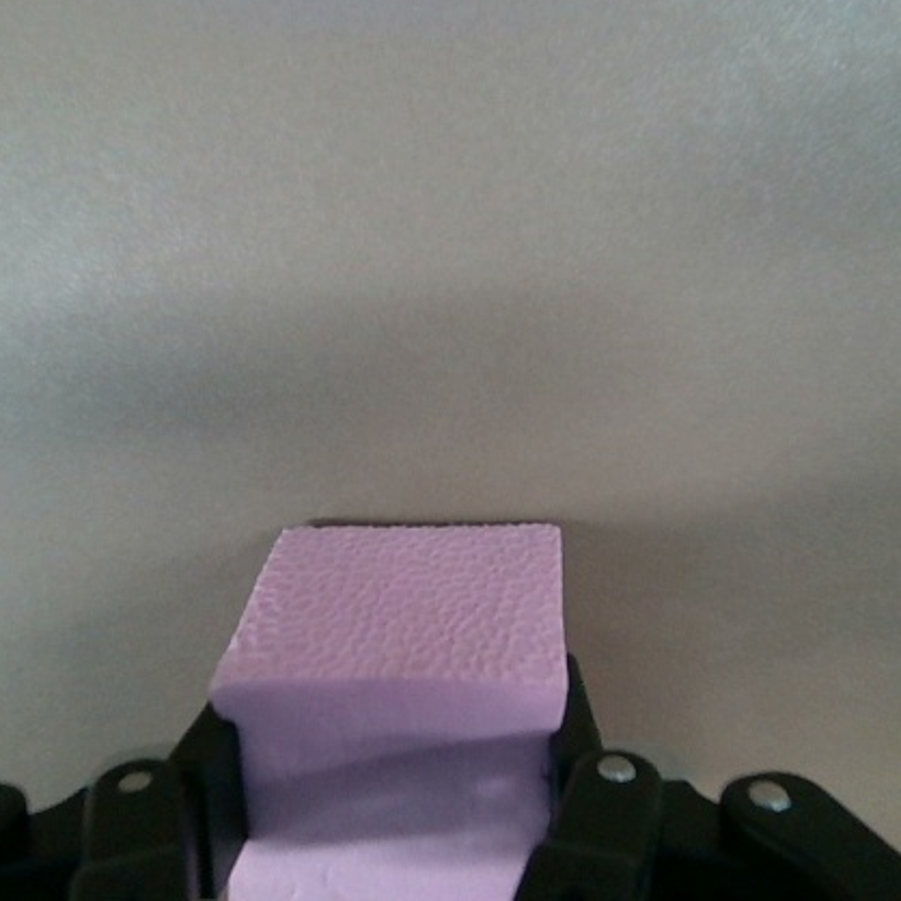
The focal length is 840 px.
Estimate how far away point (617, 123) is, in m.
0.163
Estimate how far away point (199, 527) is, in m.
0.191
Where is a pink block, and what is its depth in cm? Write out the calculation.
Position in the image: (391, 684)
Edge pixels: (220, 713), (561, 713)
Span in the image = 561 - 220 = 341 px
Real span ≈ 5.3 cm
Distance = focal length × real span / span in the image = 840 × 5.3 / 341 = 13.1 cm
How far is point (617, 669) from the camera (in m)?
0.188
